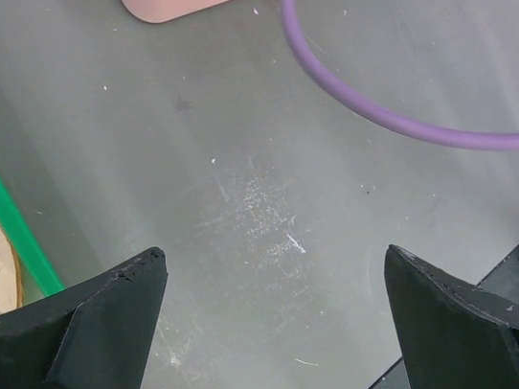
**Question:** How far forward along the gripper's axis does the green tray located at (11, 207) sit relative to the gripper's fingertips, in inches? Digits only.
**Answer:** 2.4

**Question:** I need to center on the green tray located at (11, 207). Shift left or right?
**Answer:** left

